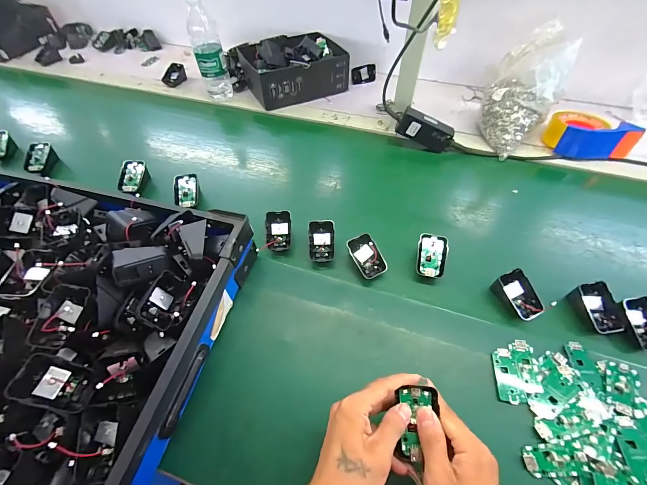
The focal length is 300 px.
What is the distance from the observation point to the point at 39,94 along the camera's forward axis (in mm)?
1030

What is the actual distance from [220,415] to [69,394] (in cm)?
16.0

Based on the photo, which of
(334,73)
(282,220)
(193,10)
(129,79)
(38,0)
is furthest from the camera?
(38,0)

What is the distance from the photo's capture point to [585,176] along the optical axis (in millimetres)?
675

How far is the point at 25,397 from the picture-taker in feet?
0.970

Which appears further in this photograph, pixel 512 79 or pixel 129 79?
pixel 129 79

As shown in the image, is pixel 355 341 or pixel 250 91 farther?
pixel 250 91

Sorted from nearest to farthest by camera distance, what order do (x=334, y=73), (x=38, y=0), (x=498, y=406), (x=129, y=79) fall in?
(x=498, y=406) → (x=334, y=73) → (x=129, y=79) → (x=38, y=0)

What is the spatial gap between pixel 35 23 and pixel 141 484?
1465 millimetres

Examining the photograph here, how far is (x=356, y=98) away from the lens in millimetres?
856

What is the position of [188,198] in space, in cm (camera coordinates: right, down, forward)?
(-25.3, -8.3, 56.3)

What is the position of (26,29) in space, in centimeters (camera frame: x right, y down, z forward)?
(-100.5, -71.9, 101.5)

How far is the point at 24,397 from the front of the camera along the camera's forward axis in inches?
11.61

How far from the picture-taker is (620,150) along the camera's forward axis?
614mm

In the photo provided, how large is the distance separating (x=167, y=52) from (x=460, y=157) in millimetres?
1005

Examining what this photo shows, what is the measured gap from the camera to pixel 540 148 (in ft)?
2.167

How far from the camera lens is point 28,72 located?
0.968 m

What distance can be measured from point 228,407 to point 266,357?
0.073 m

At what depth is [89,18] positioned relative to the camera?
1.080 metres

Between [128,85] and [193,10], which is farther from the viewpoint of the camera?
[128,85]

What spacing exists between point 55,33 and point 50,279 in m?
1.189

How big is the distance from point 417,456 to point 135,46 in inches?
52.76

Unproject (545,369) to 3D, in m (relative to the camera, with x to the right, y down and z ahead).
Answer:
(0.291, 0.166, 0.392)
